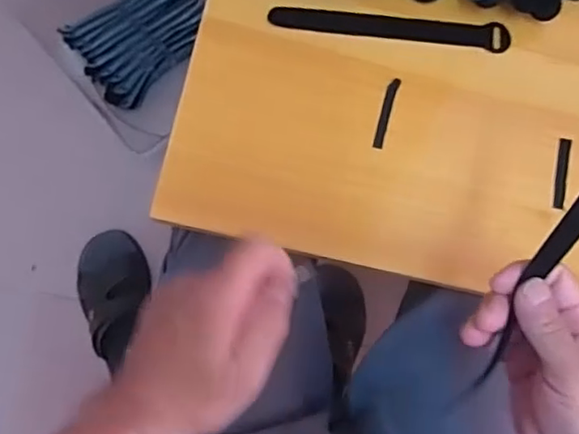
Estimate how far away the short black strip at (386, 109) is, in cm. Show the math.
Endpoints: (395, 78), (375, 148)
Real size ≈ 6.0 cm
Apparent size = √((395 - 375)² + (148 - 78)²) = 73 px
Focal length ≈ 590 px
Depth = focal length · real size / apparent size = 590 · 6.0 / 73 = 48.5 cm
